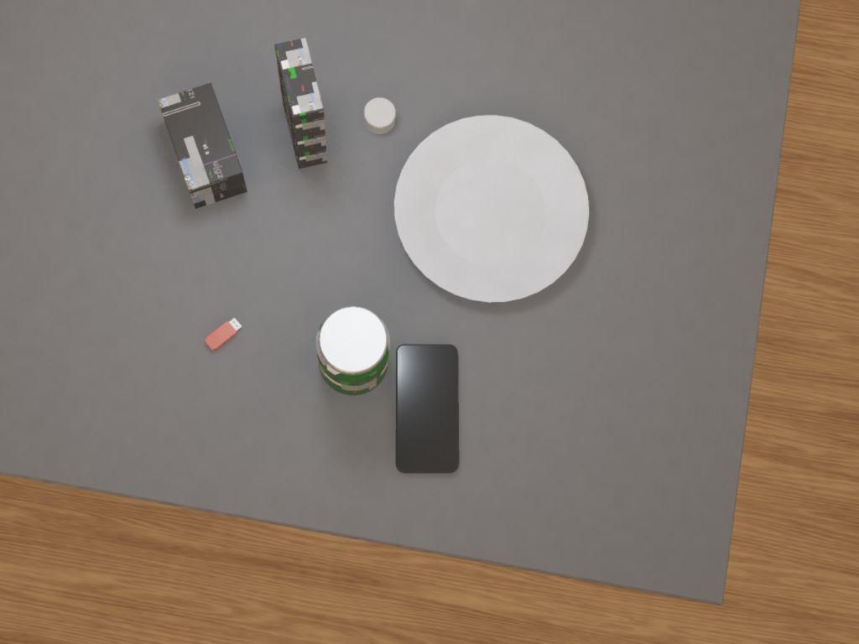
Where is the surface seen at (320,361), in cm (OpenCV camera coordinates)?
(-12.8, 4.7, 172.5)

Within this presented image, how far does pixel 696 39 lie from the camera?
1.940 metres

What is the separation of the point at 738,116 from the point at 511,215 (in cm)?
33.0

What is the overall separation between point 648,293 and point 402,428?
0.356 meters

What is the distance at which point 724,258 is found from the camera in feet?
6.153

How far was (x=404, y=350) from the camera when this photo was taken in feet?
5.976

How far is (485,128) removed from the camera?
74.05 inches

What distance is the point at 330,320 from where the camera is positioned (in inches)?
66.81

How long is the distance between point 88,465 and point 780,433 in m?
1.235

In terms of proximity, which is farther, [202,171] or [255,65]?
[255,65]

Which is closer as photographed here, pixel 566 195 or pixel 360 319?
pixel 360 319

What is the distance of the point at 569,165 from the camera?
73.68 inches

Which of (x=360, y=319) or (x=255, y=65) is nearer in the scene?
(x=360, y=319)

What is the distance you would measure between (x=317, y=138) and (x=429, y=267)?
210mm

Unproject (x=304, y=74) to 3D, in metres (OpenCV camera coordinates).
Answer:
(-0.145, -0.287, 1.707)

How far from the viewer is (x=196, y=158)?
1792mm

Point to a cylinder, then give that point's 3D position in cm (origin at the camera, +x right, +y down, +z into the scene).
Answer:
(379,116), at (-6.3, -26.1, 186.8)

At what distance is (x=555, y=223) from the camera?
1867 mm
